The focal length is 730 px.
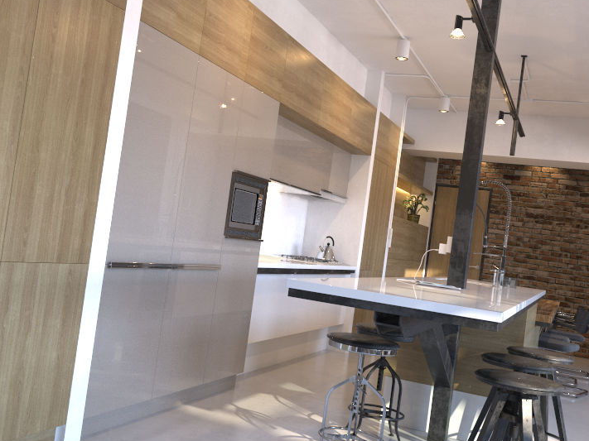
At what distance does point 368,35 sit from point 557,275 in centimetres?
542

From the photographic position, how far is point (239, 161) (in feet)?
15.1

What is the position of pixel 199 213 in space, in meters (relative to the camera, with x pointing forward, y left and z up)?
(4.18, 0.55, 0.04)

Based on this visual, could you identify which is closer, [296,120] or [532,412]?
[532,412]

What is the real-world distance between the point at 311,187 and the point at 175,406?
2.74m

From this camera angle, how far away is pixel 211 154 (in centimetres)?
423

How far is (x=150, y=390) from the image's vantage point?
390 cm

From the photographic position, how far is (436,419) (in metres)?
4.35

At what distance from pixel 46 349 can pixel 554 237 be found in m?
8.56

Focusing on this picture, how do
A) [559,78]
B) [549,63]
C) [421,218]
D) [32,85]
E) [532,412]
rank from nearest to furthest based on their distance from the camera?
[32,85] < [532,412] < [549,63] < [559,78] < [421,218]

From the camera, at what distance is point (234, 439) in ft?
12.4

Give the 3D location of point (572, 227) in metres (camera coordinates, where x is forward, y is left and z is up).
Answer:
(10.20, -3.75, -0.09)

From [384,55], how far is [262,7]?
2.17 metres

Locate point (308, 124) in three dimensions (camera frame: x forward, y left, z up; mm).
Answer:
(5914, -112, 774)

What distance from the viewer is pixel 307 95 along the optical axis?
557 cm

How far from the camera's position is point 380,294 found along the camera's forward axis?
9.17 ft

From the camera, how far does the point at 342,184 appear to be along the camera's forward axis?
7.32 meters

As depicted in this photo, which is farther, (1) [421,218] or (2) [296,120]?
(1) [421,218]

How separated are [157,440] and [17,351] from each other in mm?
989

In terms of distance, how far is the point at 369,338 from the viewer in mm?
3582

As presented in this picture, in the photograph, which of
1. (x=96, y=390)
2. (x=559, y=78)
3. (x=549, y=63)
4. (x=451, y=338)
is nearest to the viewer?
(x=96, y=390)

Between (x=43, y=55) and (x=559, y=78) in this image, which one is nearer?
(x=43, y=55)

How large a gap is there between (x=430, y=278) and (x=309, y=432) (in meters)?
1.81
